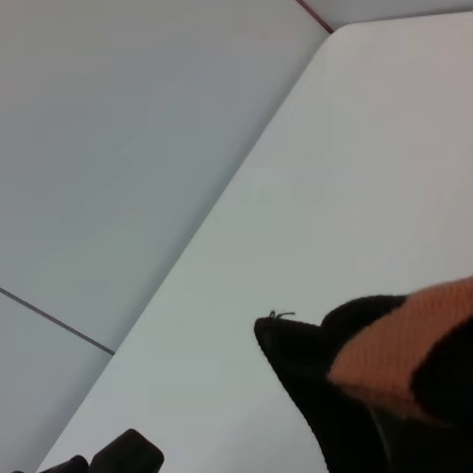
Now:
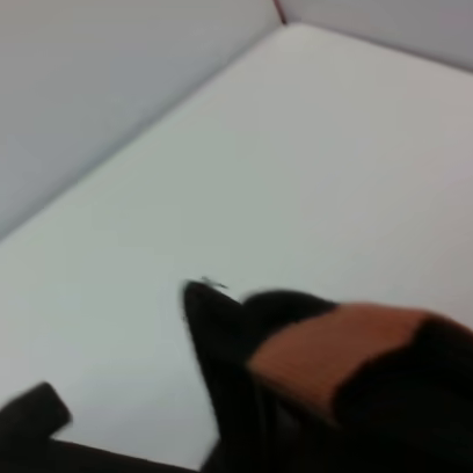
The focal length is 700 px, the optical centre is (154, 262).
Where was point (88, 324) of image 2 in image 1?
[234, 375]
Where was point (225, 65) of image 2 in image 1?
[285, 91]
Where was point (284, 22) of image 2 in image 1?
[330, 31]
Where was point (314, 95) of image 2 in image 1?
[377, 87]
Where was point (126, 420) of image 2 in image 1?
[296, 456]
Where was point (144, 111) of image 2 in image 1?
[224, 162]
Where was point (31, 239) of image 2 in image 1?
[162, 313]
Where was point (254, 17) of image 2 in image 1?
[297, 39]
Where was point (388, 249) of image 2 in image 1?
out of view
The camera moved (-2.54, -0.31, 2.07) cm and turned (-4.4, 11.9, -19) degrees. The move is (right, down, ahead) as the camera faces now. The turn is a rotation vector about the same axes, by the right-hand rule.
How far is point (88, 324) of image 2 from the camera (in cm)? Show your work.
Same point in image 1: (234, 375)
Lens distortion: small
Without the rotation = (234, 375) rotated by (4.4, -11.9, 19) degrees = (58, 317)
Disparity in x = 58 − 88 = -30 px
Pixels from centre = 58 − 154 = -96 px
Depth = (focal length × move right − pixels from centre × move ahead) / disparity = (700 × (-2.54) − (-96) × 2.07) / (-30) = (-1778 − (-198.72)) / (-30) = -1579.28 / (-30) = 52.6 cm
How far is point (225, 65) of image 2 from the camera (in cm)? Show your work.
Same point in image 1: (285, 91)
Lens distortion: small
Without the rotation = (285, 91) rotated by (4.4, -11.9, 19) degrees = (199, 67)
Disparity in x = 199 − 225 = -26 px
Pixels from centre = 199 − 154 = 45 px
Depth = (focal length × move right − pixels from centre × move ahead) / disparity = (700 × (-2.54) − 45 × 2.07) / (-26) = (-1778 − 93.15) / (-26) = -1871.15 / (-26) = 72.0 cm
